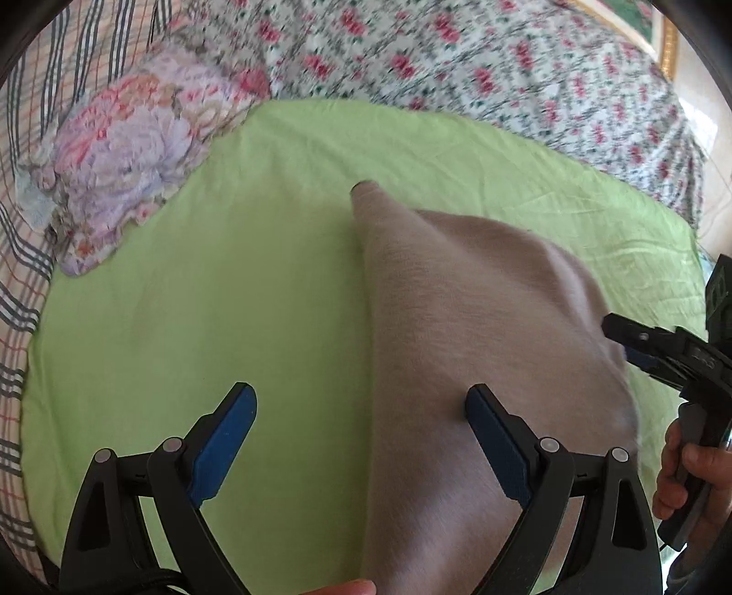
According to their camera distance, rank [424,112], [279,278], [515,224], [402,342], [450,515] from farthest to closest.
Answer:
[424,112] > [515,224] > [279,278] > [402,342] > [450,515]

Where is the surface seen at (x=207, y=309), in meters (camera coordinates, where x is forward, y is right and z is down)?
(0.217, -0.132, 0.001)

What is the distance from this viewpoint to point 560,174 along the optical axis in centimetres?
36.5

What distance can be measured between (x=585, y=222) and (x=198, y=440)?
0.504 m

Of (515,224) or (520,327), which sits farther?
(515,224)

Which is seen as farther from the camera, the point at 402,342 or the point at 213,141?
the point at 213,141

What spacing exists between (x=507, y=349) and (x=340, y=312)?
128 mm

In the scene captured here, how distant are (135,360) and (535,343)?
300mm

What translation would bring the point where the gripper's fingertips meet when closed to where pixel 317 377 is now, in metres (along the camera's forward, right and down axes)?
(0.061, -0.031, 0.014)

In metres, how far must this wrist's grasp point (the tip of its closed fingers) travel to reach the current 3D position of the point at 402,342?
0.028

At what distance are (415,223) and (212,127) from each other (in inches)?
13.68

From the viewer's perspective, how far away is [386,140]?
13.93 inches

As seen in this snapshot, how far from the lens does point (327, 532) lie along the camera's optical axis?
0.129m

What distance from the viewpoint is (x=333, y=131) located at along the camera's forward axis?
352mm

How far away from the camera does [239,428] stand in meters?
0.089

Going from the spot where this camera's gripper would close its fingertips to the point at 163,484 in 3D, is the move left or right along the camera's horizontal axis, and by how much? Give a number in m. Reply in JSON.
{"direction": "left", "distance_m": 0.050}

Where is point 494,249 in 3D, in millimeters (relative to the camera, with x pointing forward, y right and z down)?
(204, 105, -46)

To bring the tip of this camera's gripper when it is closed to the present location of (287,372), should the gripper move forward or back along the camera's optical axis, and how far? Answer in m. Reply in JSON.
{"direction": "forward", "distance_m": 0.061}

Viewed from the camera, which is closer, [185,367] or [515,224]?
[185,367]

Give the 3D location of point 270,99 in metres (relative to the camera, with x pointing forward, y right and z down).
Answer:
(0.377, -0.160, -0.363)

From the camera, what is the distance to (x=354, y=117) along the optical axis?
0.371m

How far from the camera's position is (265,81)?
34.7 centimetres

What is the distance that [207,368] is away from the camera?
188 mm

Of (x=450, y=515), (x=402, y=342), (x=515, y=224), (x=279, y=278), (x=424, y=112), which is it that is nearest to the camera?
(x=450, y=515)

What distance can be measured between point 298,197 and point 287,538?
307mm

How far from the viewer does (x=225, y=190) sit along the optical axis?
291 millimetres

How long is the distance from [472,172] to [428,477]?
0.380 meters
